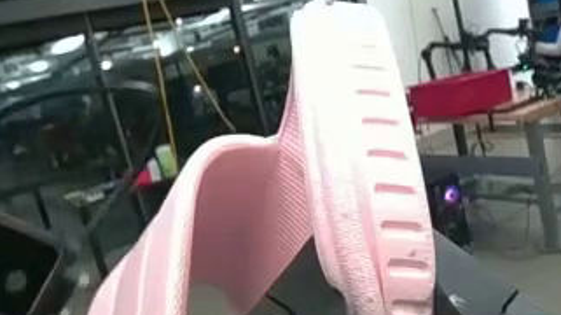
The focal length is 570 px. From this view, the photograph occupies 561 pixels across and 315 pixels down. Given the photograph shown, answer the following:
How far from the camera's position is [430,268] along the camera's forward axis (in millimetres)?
81

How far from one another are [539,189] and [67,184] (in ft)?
11.665

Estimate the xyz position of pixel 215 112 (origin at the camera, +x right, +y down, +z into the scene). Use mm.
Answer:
(-556, -395, 5092)

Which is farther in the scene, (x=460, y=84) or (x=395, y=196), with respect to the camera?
(x=460, y=84)

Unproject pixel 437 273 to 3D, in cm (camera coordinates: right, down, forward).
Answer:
(2.3, 1.7, 8.1)

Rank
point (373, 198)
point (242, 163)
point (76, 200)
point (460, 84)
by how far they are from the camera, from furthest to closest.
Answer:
point (76, 200) → point (460, 84) → point (242, 163) → point (373, 198)

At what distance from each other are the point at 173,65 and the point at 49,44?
976 millimetres

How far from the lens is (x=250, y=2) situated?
5133mm

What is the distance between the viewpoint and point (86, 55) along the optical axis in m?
4.788

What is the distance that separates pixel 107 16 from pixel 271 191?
5.019 metres

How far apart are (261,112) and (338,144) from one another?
5.114 meters

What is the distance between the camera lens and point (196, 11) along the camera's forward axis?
5.008 m

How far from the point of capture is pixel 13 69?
4655 mm

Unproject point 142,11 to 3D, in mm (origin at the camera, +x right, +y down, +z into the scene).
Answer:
(-1148, -1229, 4890)

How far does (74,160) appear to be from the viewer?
476.9 centimetres

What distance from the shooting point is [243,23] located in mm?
5122

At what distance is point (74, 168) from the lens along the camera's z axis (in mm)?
4766

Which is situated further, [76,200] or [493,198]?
[76,200]

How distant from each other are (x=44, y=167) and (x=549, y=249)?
12.378 ft

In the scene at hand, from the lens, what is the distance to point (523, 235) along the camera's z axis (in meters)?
3.427

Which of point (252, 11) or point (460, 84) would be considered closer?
point (460, 84)

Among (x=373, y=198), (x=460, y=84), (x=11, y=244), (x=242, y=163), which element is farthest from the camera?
(x=460, y=84)

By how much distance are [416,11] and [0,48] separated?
340.7cm
